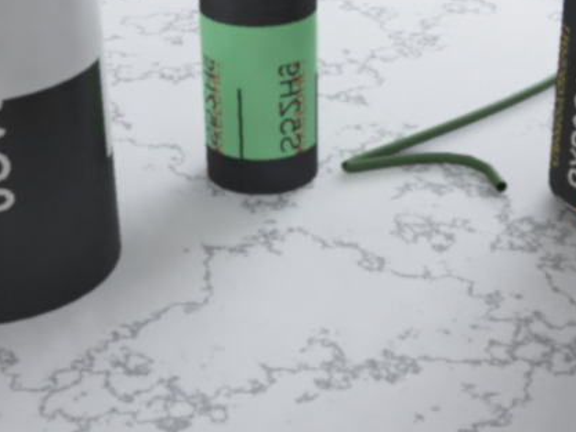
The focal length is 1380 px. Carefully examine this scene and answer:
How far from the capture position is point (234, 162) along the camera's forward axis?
0.508 meters

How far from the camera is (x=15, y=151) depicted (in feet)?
1.358

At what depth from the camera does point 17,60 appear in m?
0.402

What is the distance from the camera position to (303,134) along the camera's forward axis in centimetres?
50.7

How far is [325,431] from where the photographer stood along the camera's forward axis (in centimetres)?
38.7

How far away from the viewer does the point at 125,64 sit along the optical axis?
24.65 inches

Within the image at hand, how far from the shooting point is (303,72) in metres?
0.496

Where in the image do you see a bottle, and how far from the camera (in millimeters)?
(258, 42), 483 millimeters

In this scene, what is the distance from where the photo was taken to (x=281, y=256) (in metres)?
0.473
